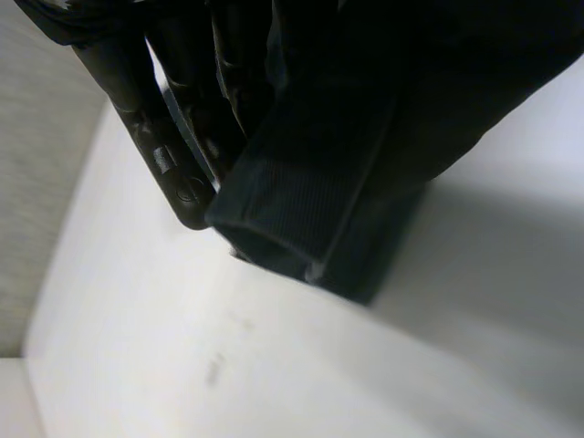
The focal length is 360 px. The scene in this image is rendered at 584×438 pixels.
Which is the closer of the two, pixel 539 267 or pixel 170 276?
pixel 539 267

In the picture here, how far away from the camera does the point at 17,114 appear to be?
24.05 inches

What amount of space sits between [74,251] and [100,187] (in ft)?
0.395

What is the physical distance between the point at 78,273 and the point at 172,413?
1.178 ft

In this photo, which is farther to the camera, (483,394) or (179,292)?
(179,292)

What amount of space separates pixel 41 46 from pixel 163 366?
60.8 centimetres

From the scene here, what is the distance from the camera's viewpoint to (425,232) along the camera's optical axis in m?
0.193

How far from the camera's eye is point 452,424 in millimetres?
161

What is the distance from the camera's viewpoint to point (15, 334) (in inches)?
26.59

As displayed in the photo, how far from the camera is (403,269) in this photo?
196 millimetres

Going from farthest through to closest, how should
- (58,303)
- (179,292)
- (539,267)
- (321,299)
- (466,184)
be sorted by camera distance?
(58,303) → (179,292) → (321,299) → (466,184) → (539,267)

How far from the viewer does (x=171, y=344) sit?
1.091 ft

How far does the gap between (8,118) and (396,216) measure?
69.5 centimetres

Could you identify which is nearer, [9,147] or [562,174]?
[562,174]

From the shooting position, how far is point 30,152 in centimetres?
63.3

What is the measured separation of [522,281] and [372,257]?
0.076 m

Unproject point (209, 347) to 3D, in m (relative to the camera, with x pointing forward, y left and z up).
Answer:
(0.293, 0.068, -0.103)

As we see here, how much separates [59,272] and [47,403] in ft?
0.709

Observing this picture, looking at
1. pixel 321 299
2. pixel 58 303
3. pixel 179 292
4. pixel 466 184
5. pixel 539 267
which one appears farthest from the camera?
pixel 58 303

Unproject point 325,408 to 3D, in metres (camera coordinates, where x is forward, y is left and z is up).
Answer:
(0.206, -0.019, -0.108)

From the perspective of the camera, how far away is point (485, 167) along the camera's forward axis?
0.590 ft

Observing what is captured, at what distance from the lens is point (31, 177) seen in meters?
0.642

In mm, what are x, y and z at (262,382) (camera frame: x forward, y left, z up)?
(244, 21, -110)
